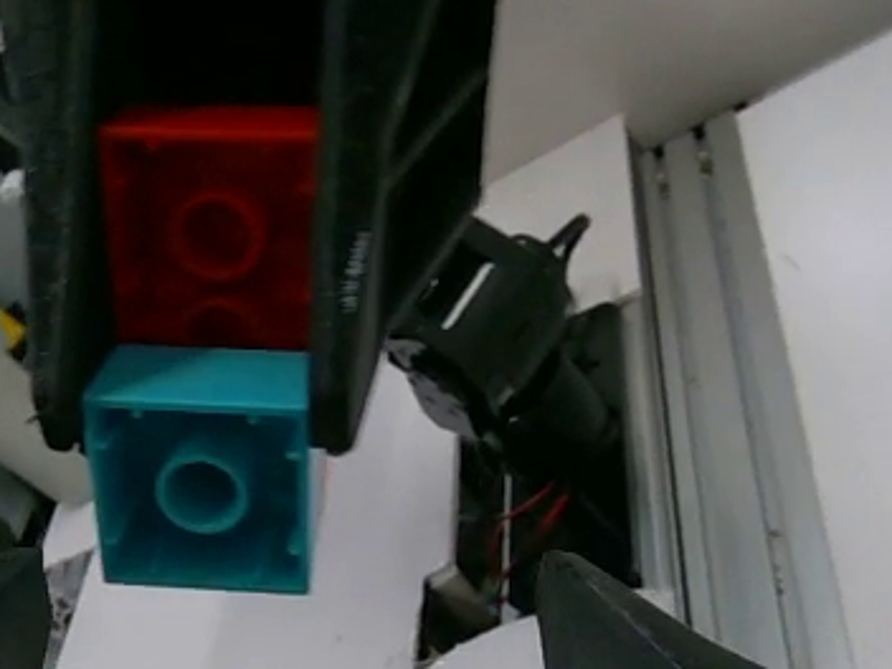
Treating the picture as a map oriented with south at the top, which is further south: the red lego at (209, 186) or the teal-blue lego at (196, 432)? the red lego
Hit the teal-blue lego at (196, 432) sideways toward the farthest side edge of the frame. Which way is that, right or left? right
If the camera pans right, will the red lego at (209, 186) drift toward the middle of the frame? no
